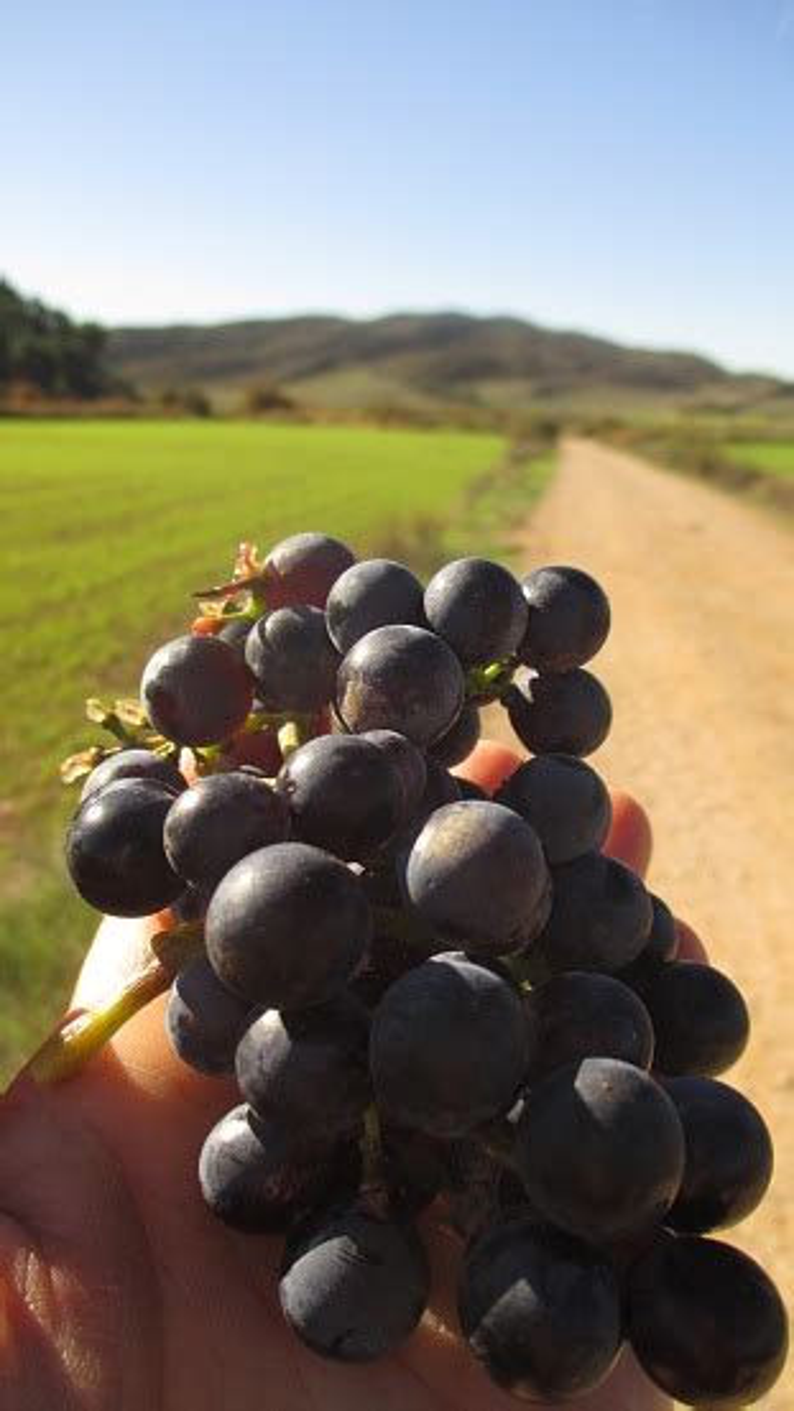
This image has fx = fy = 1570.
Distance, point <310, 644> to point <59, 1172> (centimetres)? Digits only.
6.0
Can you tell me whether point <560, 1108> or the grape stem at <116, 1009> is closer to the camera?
point <560, 1108>
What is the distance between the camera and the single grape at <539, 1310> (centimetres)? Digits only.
13.0
